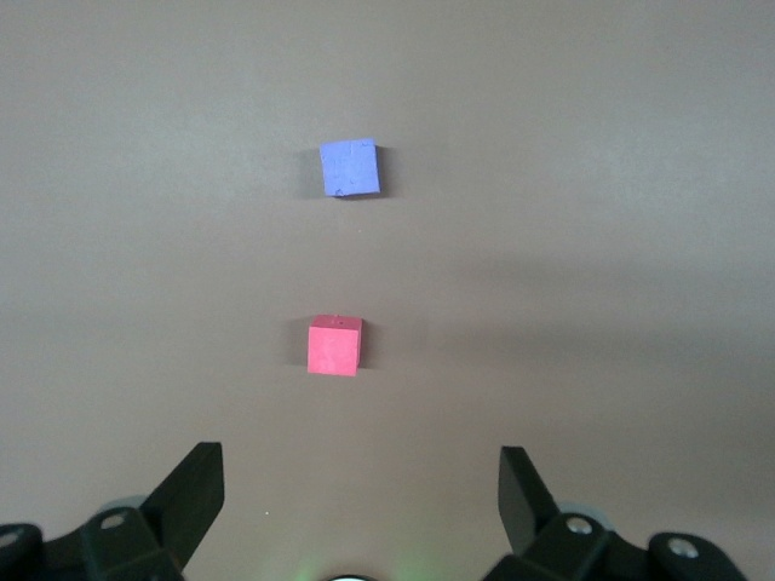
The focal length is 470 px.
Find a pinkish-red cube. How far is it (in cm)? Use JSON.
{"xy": [334, 335], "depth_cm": 56.8}
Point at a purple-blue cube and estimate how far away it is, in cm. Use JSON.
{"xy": [351, 174], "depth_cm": 53.2}
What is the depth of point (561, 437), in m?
0.654
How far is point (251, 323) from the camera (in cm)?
62.5
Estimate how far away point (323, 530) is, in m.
0.684
